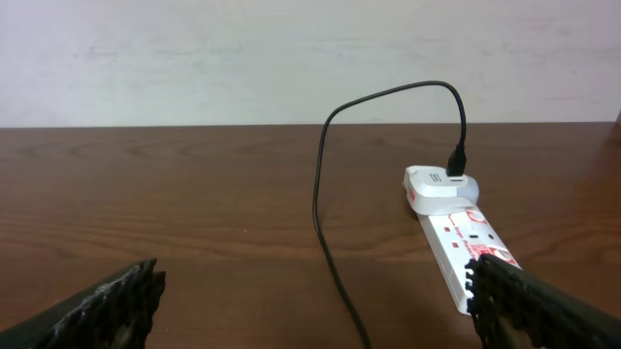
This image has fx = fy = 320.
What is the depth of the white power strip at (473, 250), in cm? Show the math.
Actual size ~ 6.5 cm
Endpoints: (439, 265), (500, 239)
Size in pixels = sqrt((500 - 439)**2 + (265 - 239)**2) = 66 px
Distance from the camera = focal length * actual size / size in pixels = 320 * 6.5 / 66 = 31.5 cm
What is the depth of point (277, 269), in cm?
31.5
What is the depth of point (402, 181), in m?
0.439
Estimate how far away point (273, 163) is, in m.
0.499
